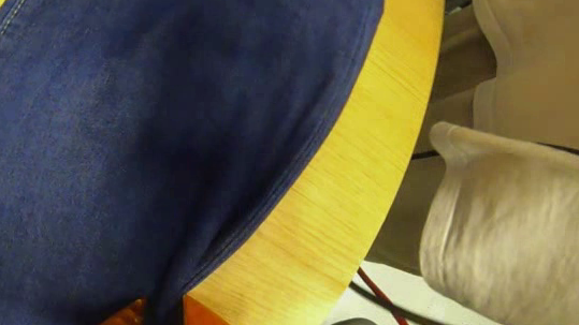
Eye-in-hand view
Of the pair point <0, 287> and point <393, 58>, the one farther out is point <393, 58>.
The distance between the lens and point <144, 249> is 5.1 inches.
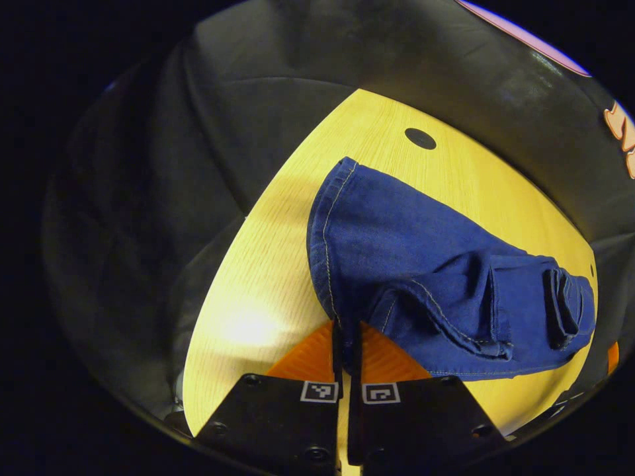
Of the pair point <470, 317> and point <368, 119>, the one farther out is point <368, 119>.
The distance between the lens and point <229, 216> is 24.2 inches.
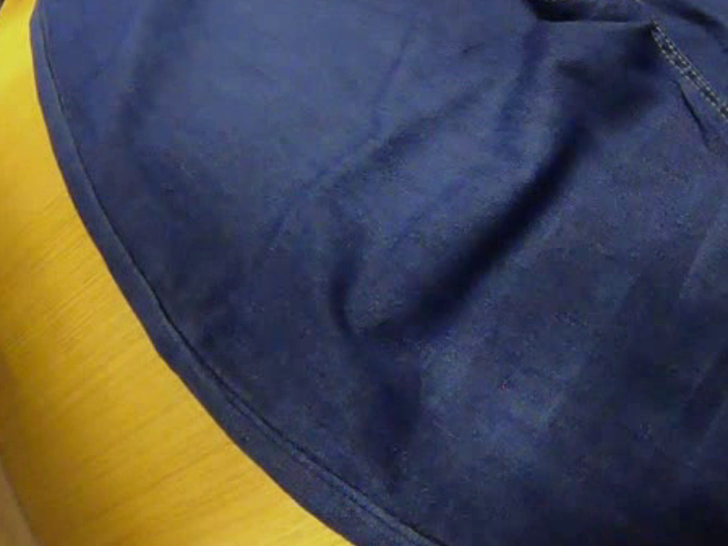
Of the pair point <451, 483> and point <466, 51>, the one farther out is point <466, 51>.
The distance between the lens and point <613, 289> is 5.0 inches.
